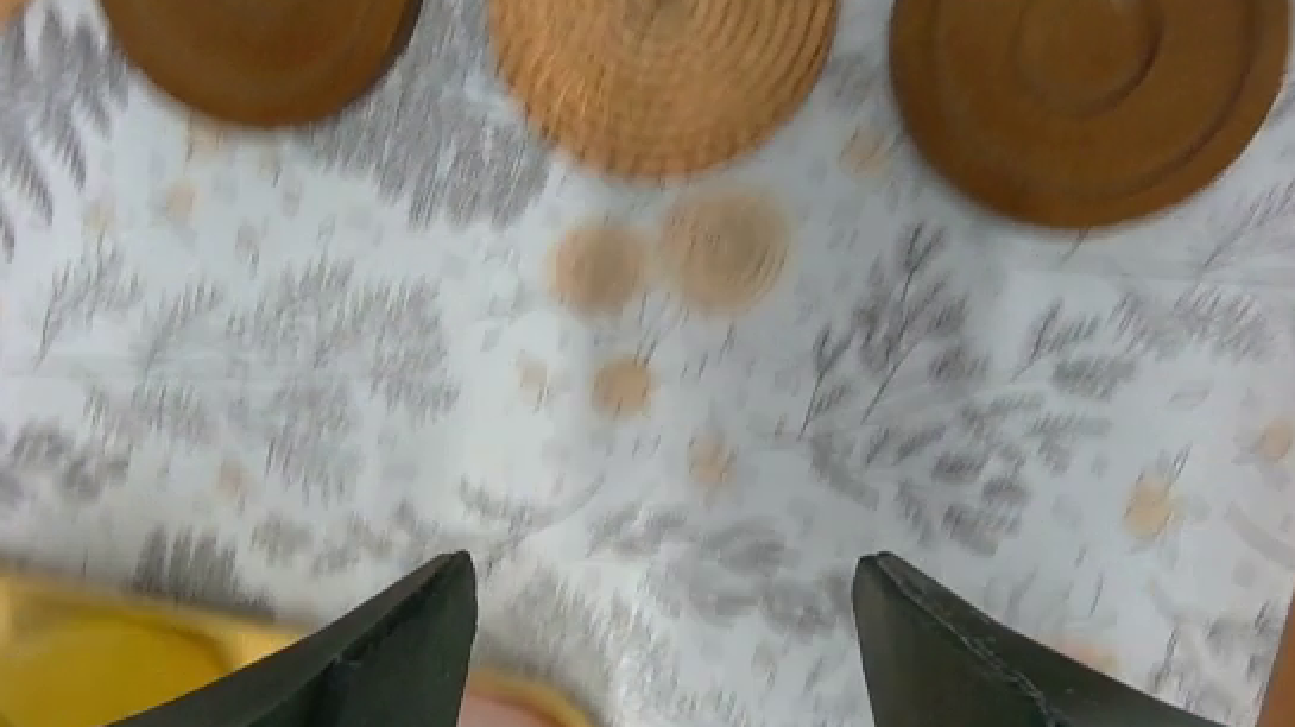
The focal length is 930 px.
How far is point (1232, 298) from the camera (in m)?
0.277
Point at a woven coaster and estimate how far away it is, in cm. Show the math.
Pixel: (664, 3)
Edge pixels: (493, 26), (832, 26)
Size in the image = 832 - 493 = 339 px
True size: about 10.4 cm
Distance from the camera = focal length * true size / size in the image = 930 * 10.4 / 339 = 28.5 cm
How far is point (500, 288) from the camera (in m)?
0.305
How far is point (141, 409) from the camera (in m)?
0.328
